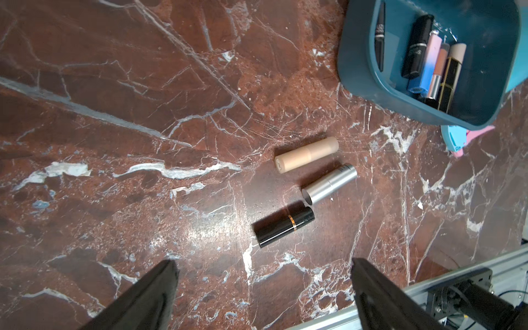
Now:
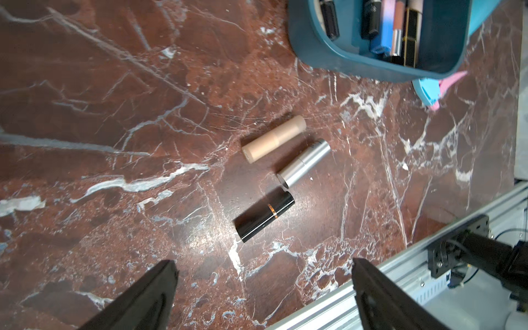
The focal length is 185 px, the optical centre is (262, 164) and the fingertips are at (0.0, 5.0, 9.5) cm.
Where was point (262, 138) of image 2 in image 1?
[296, 151]
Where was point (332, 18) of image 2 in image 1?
[379, 53]
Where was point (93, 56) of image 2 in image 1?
[162, 46]
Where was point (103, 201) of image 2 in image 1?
[141, 182]
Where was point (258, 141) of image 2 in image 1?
[291, 154]
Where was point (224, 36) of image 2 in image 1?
[279, 50]
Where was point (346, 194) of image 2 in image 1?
[361, 220]
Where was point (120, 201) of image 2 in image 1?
[156, 185]
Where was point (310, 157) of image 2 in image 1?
[337, 179]
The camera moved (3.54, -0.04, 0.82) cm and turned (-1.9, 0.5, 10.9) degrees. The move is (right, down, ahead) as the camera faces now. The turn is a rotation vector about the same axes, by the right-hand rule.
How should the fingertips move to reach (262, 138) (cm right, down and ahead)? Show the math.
Match in image 1: (296, 151)
Lens distortion: small
Without the rotation = (296, 151) rotated by (1.9, -0.5, -10.9) degrees = (291, 139)
Disparity in x = 291 - 262 = 29 px
Pixels from centre = 291 - 262 = 29 px
Depth = (focal length × move right - pixels from centre × move ahead) / disparity = (185 × 3.54 - 29 × 0.82) / 29 = (654.9 - 23.78) / 29 = 631.12 / 29 = 21.8 cm
Right of the camera ≈ -0.1 cm
Down from the camera ≈ -2.9 cm
Offset = (right, down, depth) - fingertips = (-0.1, -2.9, 21.8) - (0.0, 5.0, 9.5) = (-0.1, -7.9, 12.3) cm
Would the fingertips close on that exact spot? no
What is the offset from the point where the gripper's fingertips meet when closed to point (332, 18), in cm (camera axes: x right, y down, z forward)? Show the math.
Match in image 1: (379, 53)
Lens distortion: small, but non-square pixels can throw off triangulation
Depth by eye ≈ 22.4 cm
Right of the camera ≈ 8.4 cm
Down from the camera ≈ -16.5 cm
Offset = (right, down, depth) - fingertips = (8.4, -16.5, 22.4) - (0.0, 5.0, 9.5) = (8.4, -21.5, 12.9) cm
Would the fingertips close on that exact spot? no
